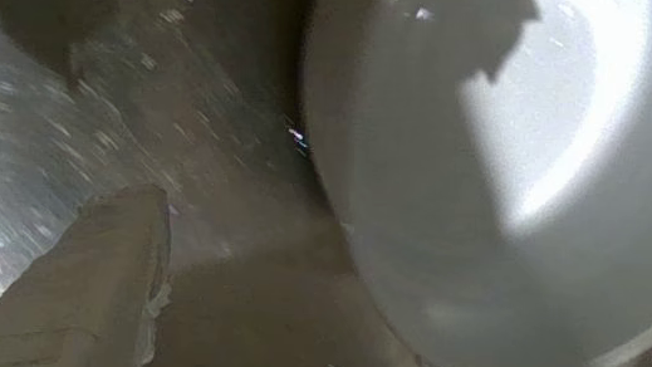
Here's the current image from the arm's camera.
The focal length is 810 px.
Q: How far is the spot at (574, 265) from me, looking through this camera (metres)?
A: about 0.205 metres
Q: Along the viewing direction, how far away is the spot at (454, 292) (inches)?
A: about 7.8 inches
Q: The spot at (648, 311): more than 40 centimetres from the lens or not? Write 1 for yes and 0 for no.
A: 0
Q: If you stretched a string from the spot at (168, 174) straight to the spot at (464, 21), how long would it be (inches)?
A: about 2.9 inches
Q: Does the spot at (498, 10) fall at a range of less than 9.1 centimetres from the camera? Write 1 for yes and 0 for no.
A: 0
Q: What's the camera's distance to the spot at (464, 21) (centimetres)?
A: about 18.9 centimetres
